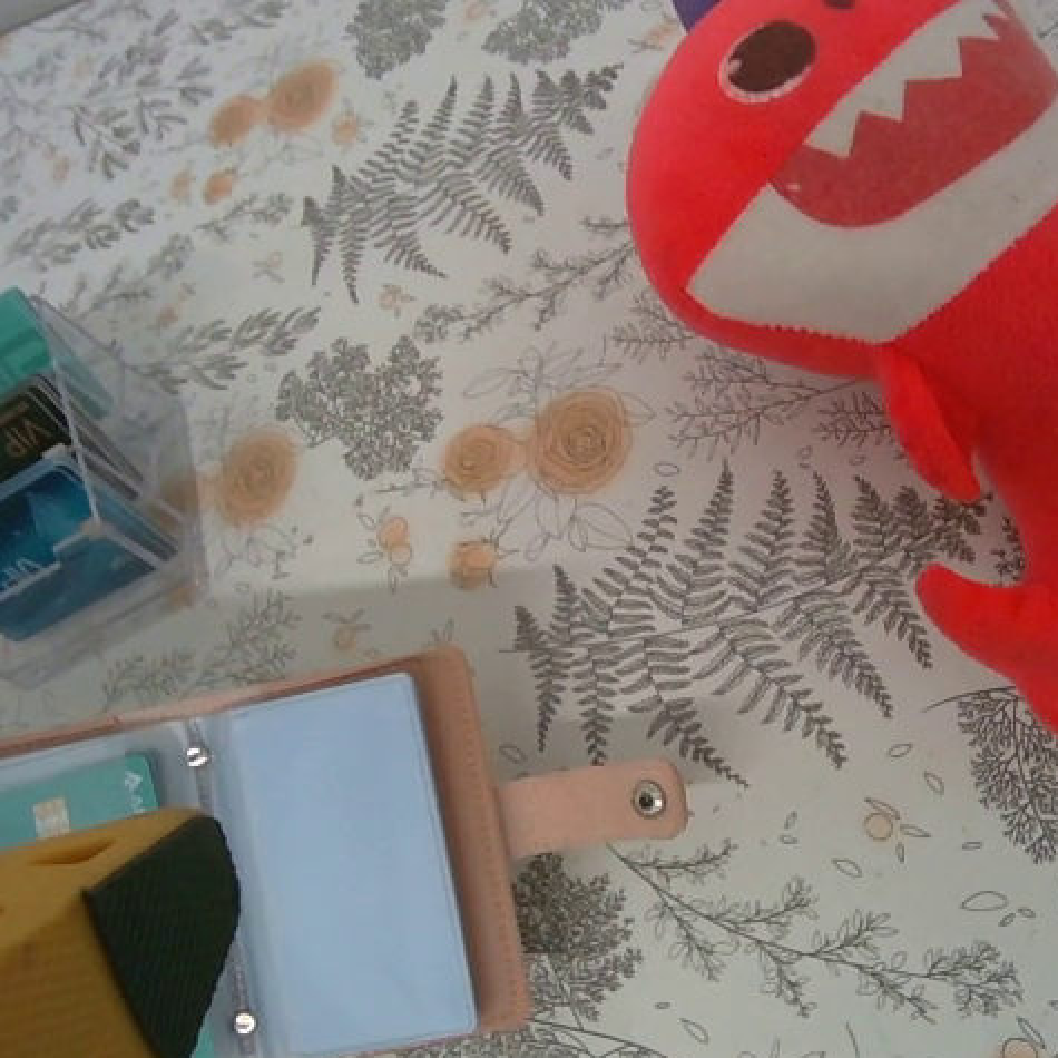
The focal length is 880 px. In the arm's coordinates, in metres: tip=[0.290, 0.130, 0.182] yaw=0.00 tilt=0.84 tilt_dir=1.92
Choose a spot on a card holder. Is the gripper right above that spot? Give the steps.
Card holder: pixel (330, 769)
Going straight down, the gripper lands at: (887, 830)
Error right in the picture ≈ -0.136 m
Error up in the picture ≈ 0.017 m
Picture right, in the arm's axes = (cos(yaw), sin(yaw)) = (cos(0.00), sin(0.00)) = (1.000, 0.000)
Picture up, in the arm's axes = (-sin(yaw), cos(yaw)) = (0.000, 1.000)
Move = error right × picture right + error up × picture up = -0.136 × (1.000, 0.000) + 0.017 × (0.000, 1.000) = (-0.136, 0.017) m
Target = tip + move = (0.290, 0.130) + (-0.136, 0.017) = (0.154, 0.147) m
Distance to move = √((-0.136)² + 0.017²) = 0.137 m
Lined up (within 0.02 m)? 0.137 ≥ 0.02, so no
